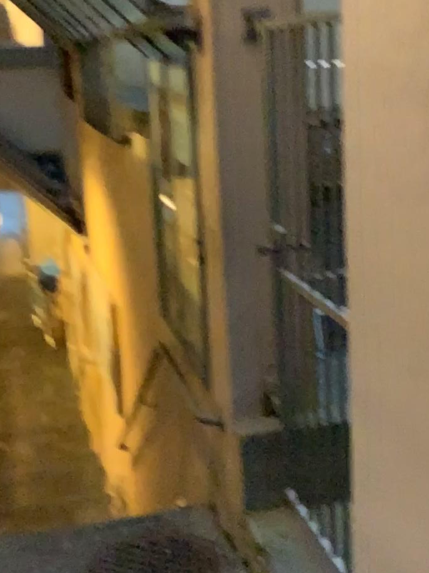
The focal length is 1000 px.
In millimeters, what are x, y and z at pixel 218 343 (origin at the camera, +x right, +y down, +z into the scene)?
(17, 212, 3699)

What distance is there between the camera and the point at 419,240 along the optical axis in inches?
73.1

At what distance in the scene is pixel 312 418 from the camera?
333 centimetres

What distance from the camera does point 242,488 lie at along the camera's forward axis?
3.70m

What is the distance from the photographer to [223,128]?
141 inches

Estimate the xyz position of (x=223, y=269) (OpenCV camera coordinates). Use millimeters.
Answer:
(34, -64, 3634)

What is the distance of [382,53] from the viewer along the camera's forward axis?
1.90 m

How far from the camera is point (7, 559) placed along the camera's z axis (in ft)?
12.8

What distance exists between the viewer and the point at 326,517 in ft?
11.6

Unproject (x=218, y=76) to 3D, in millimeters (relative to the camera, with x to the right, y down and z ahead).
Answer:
(16, -755, 3577)

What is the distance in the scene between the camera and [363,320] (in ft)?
7.25

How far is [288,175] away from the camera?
3.45m
